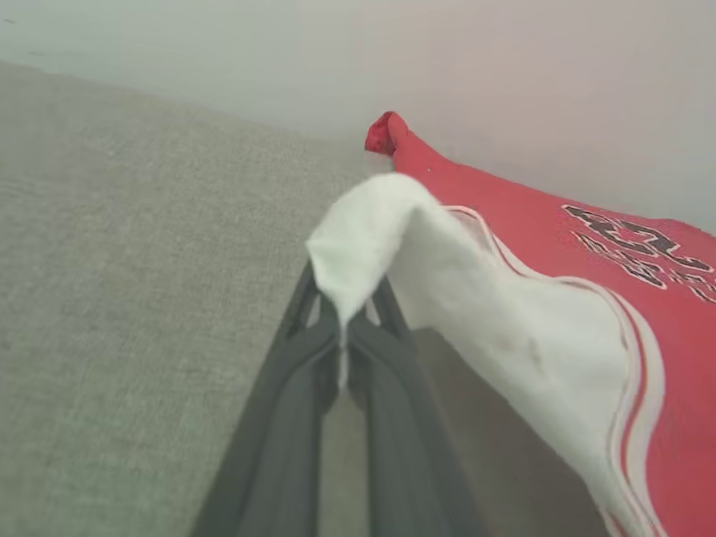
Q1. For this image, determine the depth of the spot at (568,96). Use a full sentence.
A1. The spot at (568,96) is at a depth of 49.4cm.

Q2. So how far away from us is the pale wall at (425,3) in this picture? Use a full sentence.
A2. From the lens, the pale wall at (425,3) is about 43.6cm away.

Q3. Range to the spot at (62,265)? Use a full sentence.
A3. The z-distance from the camera to the spot at (62,265) is 19.6cm.

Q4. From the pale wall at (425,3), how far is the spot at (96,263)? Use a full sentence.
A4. The spot at (96,263) lies at a distance from the pale wall at (425,3) of about 37.9cm.

